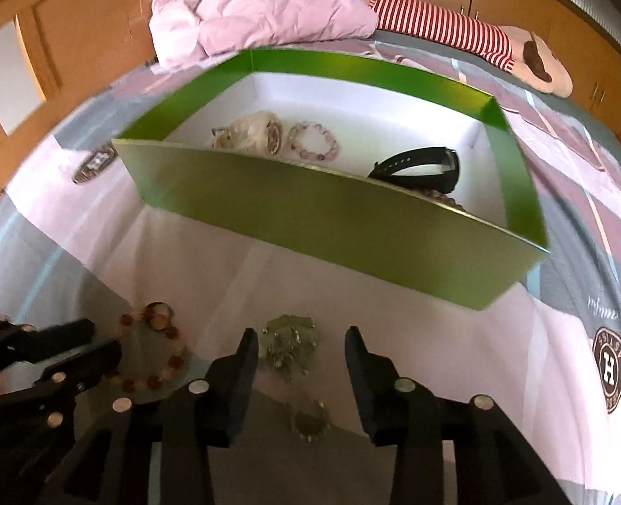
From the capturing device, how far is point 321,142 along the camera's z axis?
24.1 cm

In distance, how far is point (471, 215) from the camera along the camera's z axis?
0.100m

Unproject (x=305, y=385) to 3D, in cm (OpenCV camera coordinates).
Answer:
(-0.2, 6.9, 12.9)

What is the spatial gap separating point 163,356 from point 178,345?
0.039ft

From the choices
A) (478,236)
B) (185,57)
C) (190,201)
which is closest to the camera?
(478,236)

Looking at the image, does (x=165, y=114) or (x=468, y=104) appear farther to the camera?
(x=468, y=104)

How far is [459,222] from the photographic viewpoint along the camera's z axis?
104mm

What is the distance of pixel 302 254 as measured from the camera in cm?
17.4

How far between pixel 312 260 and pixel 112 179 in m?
0.236

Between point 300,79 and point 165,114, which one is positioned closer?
point 165,114

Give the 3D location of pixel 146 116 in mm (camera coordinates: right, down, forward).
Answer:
(-127, -108, 164)

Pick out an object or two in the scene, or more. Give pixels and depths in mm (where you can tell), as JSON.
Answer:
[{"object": "pink bead bracelet", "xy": [312, 141]}, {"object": "black watch", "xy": [417, 166], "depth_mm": 222}, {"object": "crumpled lilac blanket", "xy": [263, 19]}, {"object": "silvery green brooch", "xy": [290, 347], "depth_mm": 137}, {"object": "open green box", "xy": [307, 208], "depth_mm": 136}]

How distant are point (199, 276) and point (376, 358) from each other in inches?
4.85

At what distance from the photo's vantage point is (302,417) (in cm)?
12.0

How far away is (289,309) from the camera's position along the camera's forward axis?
0.154 metres

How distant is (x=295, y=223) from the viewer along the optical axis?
151 millimetres

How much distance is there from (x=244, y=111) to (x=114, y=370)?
28.3 cm

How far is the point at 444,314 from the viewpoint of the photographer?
150 mm
